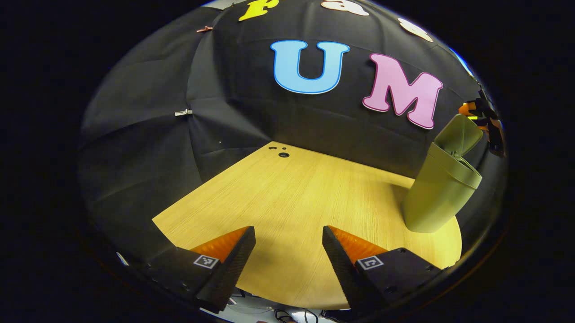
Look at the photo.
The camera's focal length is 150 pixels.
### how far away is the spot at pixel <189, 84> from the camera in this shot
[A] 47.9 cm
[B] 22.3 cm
[A]

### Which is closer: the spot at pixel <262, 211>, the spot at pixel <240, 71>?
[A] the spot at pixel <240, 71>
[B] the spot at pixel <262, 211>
[B]

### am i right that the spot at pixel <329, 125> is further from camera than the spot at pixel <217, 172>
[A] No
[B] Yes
[A]

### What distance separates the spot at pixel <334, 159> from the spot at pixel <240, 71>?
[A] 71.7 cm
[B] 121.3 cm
[A]

